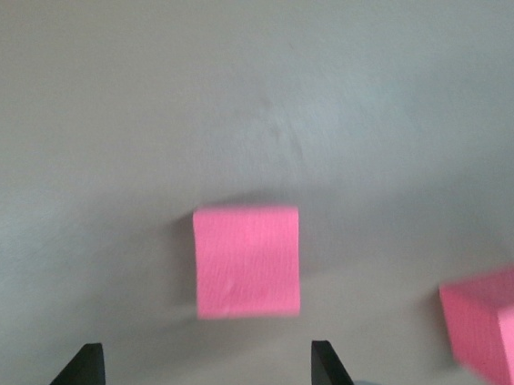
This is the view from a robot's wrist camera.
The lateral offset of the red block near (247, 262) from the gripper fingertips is 0.8 inches right.
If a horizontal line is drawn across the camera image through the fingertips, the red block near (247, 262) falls above it.
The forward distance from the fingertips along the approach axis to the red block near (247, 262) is 1.5 inches.
